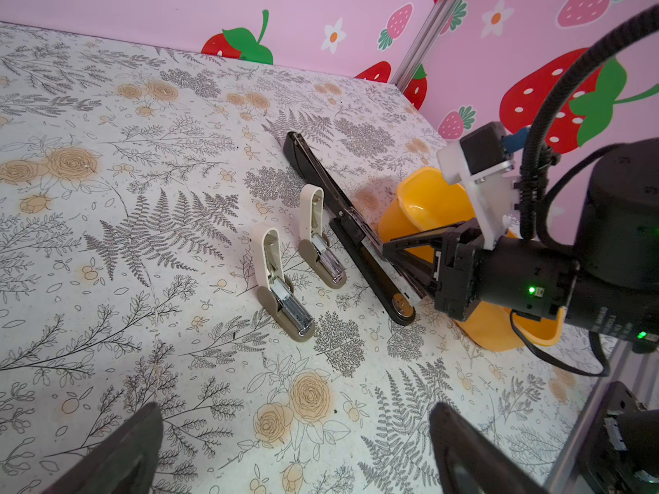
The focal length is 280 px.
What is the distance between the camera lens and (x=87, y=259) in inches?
8.39

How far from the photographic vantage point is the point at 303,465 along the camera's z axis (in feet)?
0.686

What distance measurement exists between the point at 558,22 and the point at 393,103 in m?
0.306

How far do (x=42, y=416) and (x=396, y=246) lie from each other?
0.321 metres

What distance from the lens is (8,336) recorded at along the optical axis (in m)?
0.164

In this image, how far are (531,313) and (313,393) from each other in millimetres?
190

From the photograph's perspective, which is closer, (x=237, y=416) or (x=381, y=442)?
(x=237, y=416)

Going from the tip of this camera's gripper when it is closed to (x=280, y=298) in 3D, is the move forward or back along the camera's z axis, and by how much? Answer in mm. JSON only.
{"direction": "forward", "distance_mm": 164}

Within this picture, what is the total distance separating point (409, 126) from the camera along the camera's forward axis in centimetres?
67.4

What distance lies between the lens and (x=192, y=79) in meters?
0.412

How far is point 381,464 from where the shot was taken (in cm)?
23.7

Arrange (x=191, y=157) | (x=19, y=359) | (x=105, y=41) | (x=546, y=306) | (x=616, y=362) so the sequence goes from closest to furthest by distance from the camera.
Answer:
1. (x=19, y=359)
2. (x=546, y=306)
3. (x=191, y=157)
4. (x=105, y=41)
5. (x=616, y=362)

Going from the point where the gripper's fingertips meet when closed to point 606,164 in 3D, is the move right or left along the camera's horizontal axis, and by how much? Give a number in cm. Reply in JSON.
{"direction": "right", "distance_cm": 16.9}

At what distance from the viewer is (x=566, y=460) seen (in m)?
0.337

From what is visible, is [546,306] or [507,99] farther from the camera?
[507,99]

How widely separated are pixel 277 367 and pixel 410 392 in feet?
0.471

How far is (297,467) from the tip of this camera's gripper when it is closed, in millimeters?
157

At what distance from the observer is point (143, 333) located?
20.4 cm

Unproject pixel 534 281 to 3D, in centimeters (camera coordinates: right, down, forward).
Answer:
(15.5, 2.6, 23.2)

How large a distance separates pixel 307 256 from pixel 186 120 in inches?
9.49

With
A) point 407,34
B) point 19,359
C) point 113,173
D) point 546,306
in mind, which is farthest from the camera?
point 407,34

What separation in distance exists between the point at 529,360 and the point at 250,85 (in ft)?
1.897

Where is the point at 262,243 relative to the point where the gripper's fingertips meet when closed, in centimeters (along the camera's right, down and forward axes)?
(-4.5, -5.7, 13.4)

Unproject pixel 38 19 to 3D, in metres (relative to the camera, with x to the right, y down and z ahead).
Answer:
(-0.399, -0.293, 0.348)

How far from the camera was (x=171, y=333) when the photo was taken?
8.43 inches

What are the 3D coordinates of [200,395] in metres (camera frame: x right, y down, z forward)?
(-0.101, 0.108, 0.201)

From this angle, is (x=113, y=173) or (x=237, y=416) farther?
(x=113, y=173)
